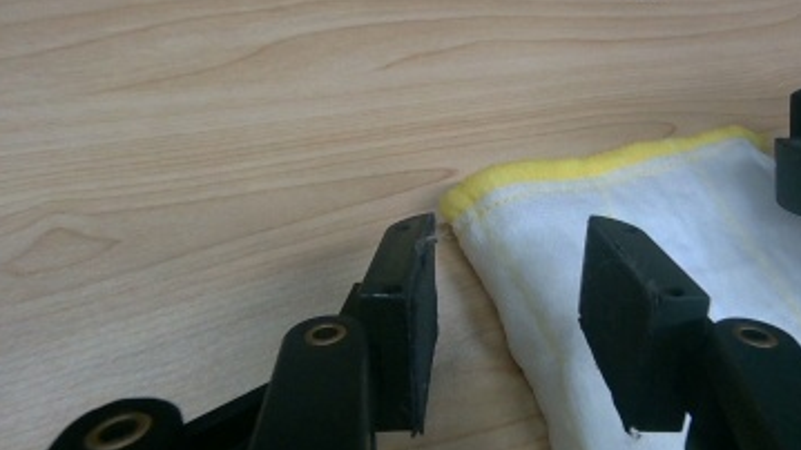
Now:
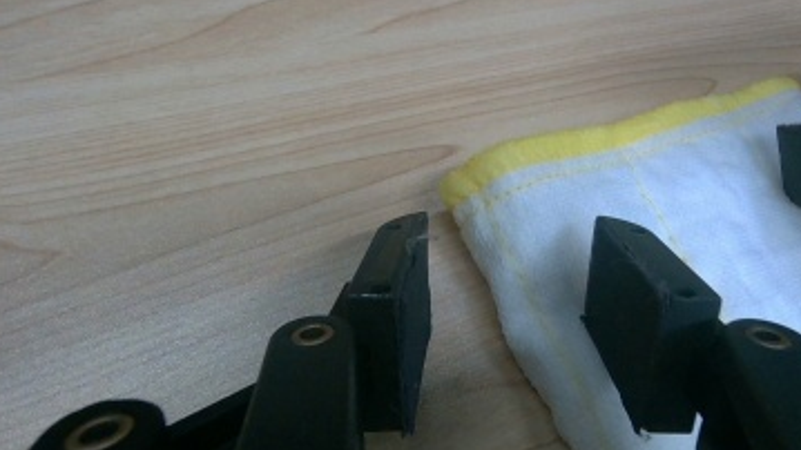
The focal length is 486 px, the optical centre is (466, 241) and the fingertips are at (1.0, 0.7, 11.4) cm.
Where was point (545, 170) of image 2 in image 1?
[528, 187]
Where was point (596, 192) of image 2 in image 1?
[572, 209]
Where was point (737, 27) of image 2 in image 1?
[695, 81]
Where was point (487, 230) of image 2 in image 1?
[482, 236]
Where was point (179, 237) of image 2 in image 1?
[220, 233]
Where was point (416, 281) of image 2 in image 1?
[425, 282]
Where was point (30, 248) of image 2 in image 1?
[93, 236]
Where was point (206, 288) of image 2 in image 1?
[242, 277]
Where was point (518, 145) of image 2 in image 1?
[505, 167]
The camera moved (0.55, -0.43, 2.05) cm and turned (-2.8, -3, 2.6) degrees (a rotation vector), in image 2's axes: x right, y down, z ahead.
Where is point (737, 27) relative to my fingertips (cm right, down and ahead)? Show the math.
Same point in image 1: (695, 81)
Lens distortion: small, but the point shifts too little to triangulate reliably
Estimated depth ≈ 18.1 cm
Right of the camera ≈ 10.2 cm
Down from the camera ≈ -8.1 cm
Offset = (right, down, depth) − fingertips = (10.2, -8.1, 18.1) − (1.0, 0.7, 11.4) = (9.2, -8.8, 6.7) cm
Would the fingertips close on that exact spot? no
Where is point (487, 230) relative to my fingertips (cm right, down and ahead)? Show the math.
Same point in image 1: (482, 236)
Lens distortion: small
With the camera's turn undone = (482, 236) rotated by (2.8, 3, -2.6) degrees = (507, 211)
Shift in x = 507 − 487 = 20 px
Pixels from centre = 507 − 466 = 41 px
Depth = (focal length × move right − pixels from centre × move ahead) / shift = (486 × 0.55 − 41 × 2.05) / 20 = (267.3 − 84.05) / 20 = 183.25 / 20 = 9.2 cm
Right of the camera = (x − centre x) × depth / focal length = (487 − 466) × 9.2 / 486 = 0.4 cm
Down from the camera = (y − centre y) × depth / focal length = (230 − 241) × 9.2 / 486 = -0.2 cm
Offset = (right, down, depth) − fingertips = (0.4, -0.2, 9.2) − (1.0, 0.7, 11.4) = (-0.6, -0.9, -2.2) cm
Would the fingertips close on that exact spot? maybe
